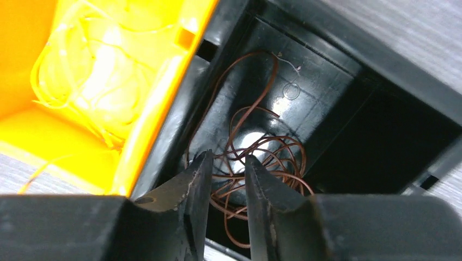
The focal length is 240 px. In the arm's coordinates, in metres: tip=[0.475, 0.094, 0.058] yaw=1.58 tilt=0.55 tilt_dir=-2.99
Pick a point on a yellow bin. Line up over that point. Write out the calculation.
Yellow bin: pixel (97, 54)
Where the gripper would land: (232, 137)
Offset right in the image ≈ -0.100 m
Offset up in the image ≈ 0.061 m
Image right, in the arm's axes = (cos(yaw), sin(yaw)) = (cos(1.58), sin(1.58)) = (-0.009, 1.000)
Image up, in the arm's axes = (-sin(yaw), cos(yaw)) = (-1.000, -0.009)
Move = offset right × image right + offset up × image up = -0.100 × (-0.009, 1.000) + 0.061 × (-1.000, -0.009) = (-0.060, -0.101) m
New position = tip + move = (0.475, 0.094) + (-0.060, -0.101) = (0.415, -0.007) m
Length of the move = √((-0.060)² + (-0.101)²) = 0.117 m
Already lined up (within 0.02 m)? 0.117 ≥ 0.02, so no
